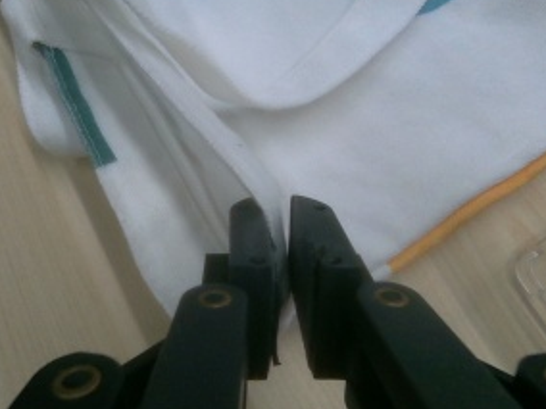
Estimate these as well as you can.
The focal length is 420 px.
Q1. Next, the distance between the teal-edged handle at (62,87) and the surface at (437,183). Tell me briefly.
A1. My estimate is 14.2 centimeters.

Q2. What is the distance between the camera and the teal-edged handle at (62,87)? Tell me briefly.
A2. 13.6 centimeters, roughly.

Q3. What's the depth to the surface at (437,183)? Tell me briefly.
A3. Depth: 16.7 centimeters.

